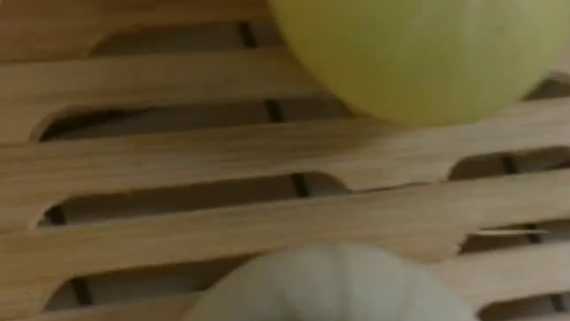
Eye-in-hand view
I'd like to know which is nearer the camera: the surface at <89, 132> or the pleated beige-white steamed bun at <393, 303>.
The pleated beige-white steamed bun at <393, 303>

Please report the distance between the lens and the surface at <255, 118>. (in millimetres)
Roughly 156 mm

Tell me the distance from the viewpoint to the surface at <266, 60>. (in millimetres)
Roughly 156 mm

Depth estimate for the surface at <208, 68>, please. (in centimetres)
Roughly 15.5 cm

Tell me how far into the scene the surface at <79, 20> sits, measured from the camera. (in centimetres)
Roughly 15.4 cm

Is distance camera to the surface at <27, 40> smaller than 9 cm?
No

